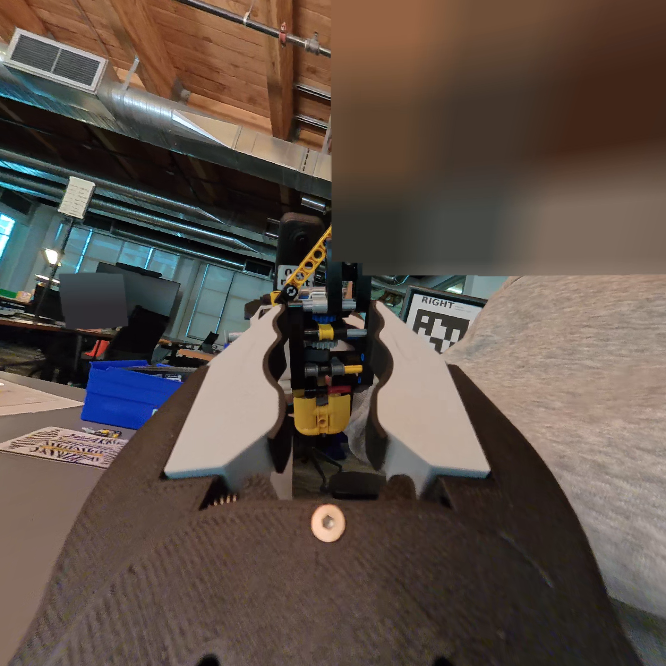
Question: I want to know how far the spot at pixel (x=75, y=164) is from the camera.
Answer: 450.2 cm.

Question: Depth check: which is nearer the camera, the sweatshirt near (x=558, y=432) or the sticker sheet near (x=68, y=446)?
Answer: The sweatshirt.

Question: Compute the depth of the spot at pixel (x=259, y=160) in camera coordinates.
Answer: 262.8 cm.

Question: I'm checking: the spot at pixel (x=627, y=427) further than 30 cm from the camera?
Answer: No.

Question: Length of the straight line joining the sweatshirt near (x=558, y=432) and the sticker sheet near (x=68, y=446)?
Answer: 56.6 cm.

